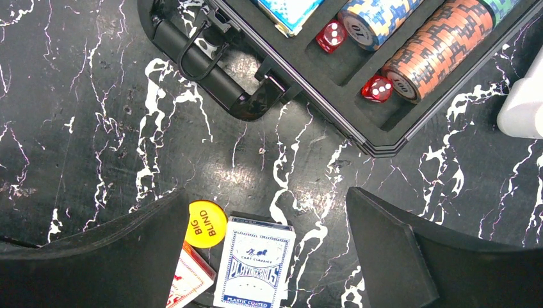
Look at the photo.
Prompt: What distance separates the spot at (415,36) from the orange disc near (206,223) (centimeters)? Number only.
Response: 24

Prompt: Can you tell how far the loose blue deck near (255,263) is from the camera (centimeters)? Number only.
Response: 27

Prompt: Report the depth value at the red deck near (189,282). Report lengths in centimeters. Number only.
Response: 27

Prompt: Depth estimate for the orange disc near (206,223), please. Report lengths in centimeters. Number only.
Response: 28

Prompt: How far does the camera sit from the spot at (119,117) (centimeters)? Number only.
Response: 26

